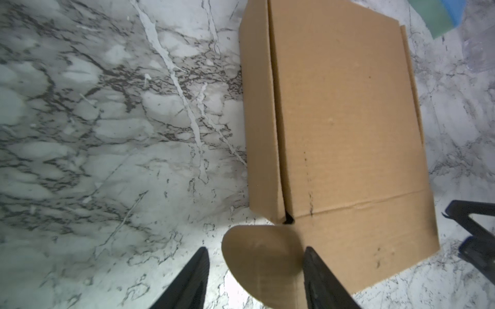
lateral gap to the blue sponge seen at (436, 16) = Right 28.9 centimeters.
depth of the blue sponge seen at (436, 16) = 27.2 centimeters.
